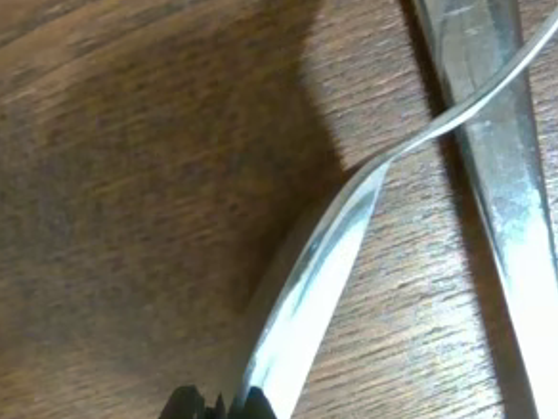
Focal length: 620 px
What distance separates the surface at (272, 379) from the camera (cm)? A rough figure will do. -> 11 cm
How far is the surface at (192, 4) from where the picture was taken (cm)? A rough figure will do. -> 9 cm
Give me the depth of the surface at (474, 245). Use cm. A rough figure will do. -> 11 cm
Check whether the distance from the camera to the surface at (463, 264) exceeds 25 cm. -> nope
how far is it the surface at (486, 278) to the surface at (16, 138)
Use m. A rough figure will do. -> 0.08 m
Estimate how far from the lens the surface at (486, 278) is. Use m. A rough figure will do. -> 0.11 m
